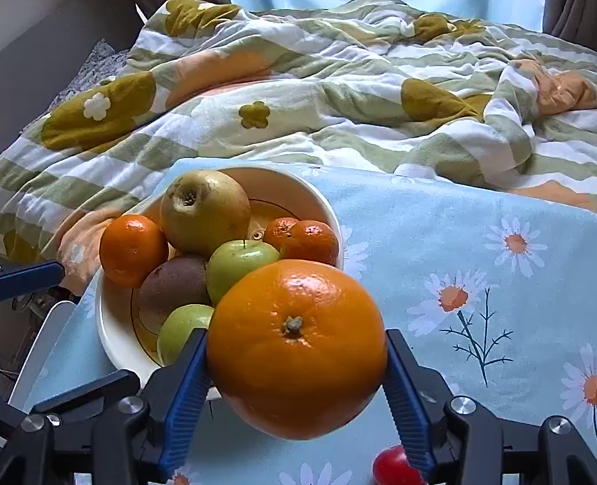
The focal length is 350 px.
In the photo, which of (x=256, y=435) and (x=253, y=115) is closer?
(x=256, y=435)

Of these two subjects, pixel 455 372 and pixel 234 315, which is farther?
pixel 455 372

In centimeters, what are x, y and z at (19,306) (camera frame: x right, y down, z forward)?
(-97.2, 21.8, 91.5)

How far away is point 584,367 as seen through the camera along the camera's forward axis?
171 mm

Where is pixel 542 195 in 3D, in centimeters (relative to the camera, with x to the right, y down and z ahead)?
(37.4, -7.4, 43.9)

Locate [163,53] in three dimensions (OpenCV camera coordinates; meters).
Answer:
(-0.393, -0.556, 0.864)

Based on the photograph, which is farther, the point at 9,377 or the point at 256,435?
the point at 9,377

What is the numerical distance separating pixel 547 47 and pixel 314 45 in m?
0.726

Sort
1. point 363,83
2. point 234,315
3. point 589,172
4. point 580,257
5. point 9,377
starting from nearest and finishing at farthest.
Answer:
point 234,315 → point 580,257 → point 589,172 → point 363,83 → point 9,377

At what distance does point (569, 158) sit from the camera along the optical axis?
502 mm

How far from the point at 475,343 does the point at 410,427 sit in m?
0.158

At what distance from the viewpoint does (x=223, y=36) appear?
0.776m

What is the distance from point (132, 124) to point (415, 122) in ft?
2.142

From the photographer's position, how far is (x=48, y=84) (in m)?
0.924

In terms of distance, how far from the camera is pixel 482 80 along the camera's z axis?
652 mm

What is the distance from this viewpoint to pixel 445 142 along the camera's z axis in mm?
458

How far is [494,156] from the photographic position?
0.459 metres

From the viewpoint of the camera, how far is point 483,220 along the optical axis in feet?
0.848

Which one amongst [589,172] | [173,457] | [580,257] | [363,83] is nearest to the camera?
[173,457]

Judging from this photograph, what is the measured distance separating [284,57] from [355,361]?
0.845 meters

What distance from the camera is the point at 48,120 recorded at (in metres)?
0.696

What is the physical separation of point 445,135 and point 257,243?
0.378m

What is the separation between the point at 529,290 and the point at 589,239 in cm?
8.9
